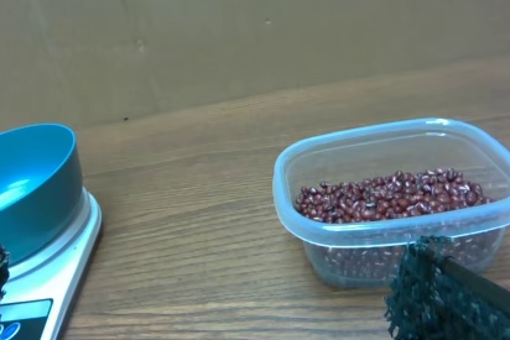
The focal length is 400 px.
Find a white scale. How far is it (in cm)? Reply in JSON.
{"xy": [47, 276], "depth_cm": 33.8}
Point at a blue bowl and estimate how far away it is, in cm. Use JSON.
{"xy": [0, 191], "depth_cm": 43.2}
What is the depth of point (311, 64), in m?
0.59
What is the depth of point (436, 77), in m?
0.54
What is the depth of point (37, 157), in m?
0.44
